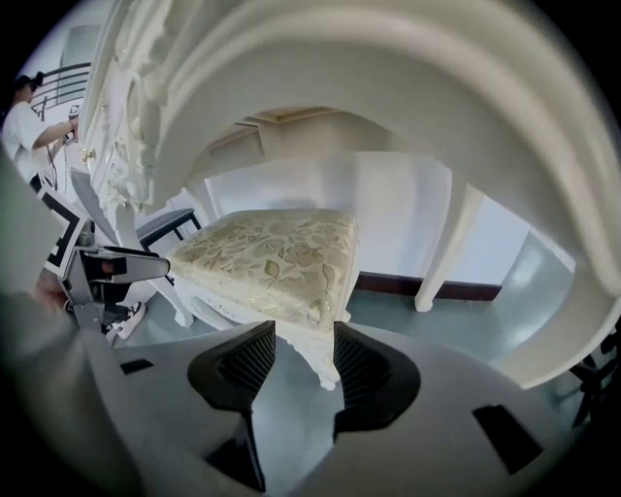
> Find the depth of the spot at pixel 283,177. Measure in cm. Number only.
45.8
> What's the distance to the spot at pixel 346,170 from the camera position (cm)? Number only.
38.7
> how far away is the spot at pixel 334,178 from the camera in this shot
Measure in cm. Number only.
41.3
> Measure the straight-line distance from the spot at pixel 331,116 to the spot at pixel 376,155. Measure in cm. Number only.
15.9
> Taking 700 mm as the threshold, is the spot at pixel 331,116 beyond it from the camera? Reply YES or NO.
NO.
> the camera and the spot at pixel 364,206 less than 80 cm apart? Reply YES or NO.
YES.
